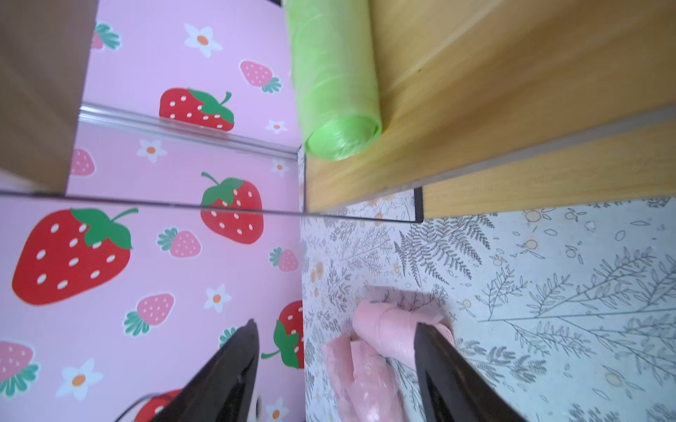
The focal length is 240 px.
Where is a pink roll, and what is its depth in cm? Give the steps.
Position in the image: (383, 324)
Endpoints: (396, 359), (408, 311)
Apparent span = √((408 − 396)² + (359 − 311)²) = 49 px
True span ≈ 6.1 cm
Depth = focal length × true span ÷ apparent span = 240 × 6.1 ÷ 49 = 29.9 cm
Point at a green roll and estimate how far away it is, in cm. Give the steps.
Position in the image: (329, 25)
Endpoints: (292, 82), (375, 72)
Apparent span = √((375 − 292)² + (82 − 72)²) = 84 px
True span ≈ 4.6 cm
Depth = focal length × true span ÷ apparent span = 240 × 4.6 ÷ 84 = 13.1 cm
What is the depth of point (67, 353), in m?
0.451
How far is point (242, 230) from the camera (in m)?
0.671
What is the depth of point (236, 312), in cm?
61.1
